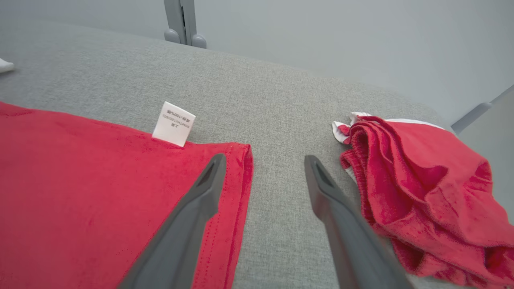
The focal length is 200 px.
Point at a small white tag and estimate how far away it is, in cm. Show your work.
Position in the image: (175, 121)
Endpoints: (158, 118), (190, 130)
Apparent span = sqrt((190 - 158)^2 + (130 - 118)^2) = 34 px
Actual span: about 2.6 cm
Distance = focal length * actual span / apparent span = 200 * 2.6 / 34 = 15.3 cm
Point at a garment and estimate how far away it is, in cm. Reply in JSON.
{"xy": [97, 180], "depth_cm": 14.1}
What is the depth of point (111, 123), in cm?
17.5
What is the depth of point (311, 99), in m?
0.251
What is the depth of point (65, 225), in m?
0.122
